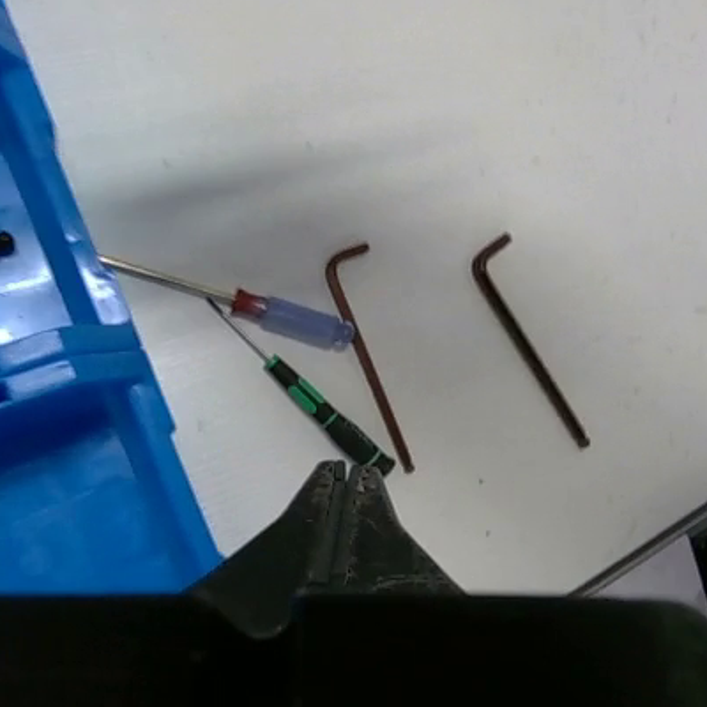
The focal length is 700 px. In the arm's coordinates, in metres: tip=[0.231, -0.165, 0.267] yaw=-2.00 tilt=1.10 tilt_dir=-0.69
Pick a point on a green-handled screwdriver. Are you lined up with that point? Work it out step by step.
Green-handled screwdriver: at (326, 414)
Where the gripper would land if lowered vertically: (172, 496)
Offset right in the picture ~ 0.093 m
Offset up in the picture ~ 0.050 m
Picture right, in the arm's axes = (cos(yaw), sin(yaw)) = (cos(-2.00), sin(-2.00)) = (-0.416, -0.909)
Picture up, in the arm's axes = (-sin(yaw), cos(yaw)) = (0.909, -0.416)
Move = offset right * picture right + offset up * picture up = 0.093 * (-0.416, -0.909) + 0.050 * (0.909, -0.416) = (0.007, -0.105) m
Goal = tip + move = (0.231, -0.165) + (0.007, -0.105) = (0.238, -0.270) m
Distance to move = sqrt(0.007**2 + (-0.105)**2) = 0.105 m
Lined up (within 0.02 m)? 0.105 >= 0.02, so no
